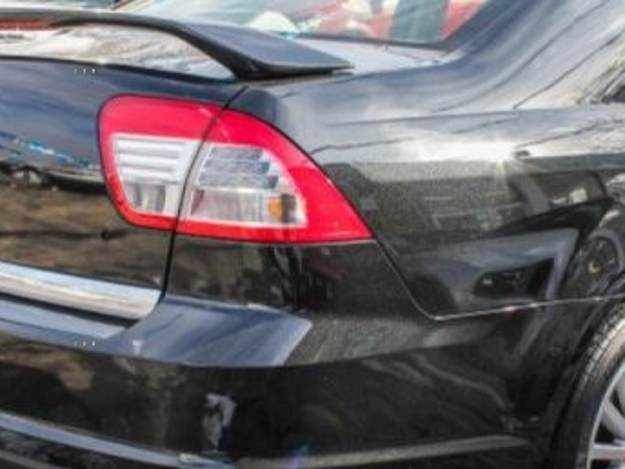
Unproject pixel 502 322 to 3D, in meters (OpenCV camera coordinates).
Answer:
(0.37, 0.17, 2.50)

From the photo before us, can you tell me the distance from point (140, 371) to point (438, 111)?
29.8 inches

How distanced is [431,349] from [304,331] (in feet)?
0.90

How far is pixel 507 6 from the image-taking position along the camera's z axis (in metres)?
2.83

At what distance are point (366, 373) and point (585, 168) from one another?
707 mm

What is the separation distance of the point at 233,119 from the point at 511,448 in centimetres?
86

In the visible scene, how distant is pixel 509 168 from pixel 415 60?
0.30 m

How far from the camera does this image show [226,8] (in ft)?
10.9

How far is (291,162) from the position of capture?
2293mm

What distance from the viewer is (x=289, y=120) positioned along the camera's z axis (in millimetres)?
2312

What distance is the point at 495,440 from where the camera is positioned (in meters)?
2.52

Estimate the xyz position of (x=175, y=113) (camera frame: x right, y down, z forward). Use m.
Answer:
(-0.24, -0.22, 2.35)

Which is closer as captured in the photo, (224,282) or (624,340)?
(224,282)

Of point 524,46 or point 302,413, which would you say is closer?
point 302,413

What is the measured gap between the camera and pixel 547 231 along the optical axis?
259cm

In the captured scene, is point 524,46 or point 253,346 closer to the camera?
point 253,346

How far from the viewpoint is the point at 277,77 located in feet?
7.82

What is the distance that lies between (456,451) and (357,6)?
3.75 feet

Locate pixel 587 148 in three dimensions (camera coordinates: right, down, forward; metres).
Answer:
(0.58, -0.18, 2.70)

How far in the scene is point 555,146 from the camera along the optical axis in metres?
2.64

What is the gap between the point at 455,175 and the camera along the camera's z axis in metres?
2.47
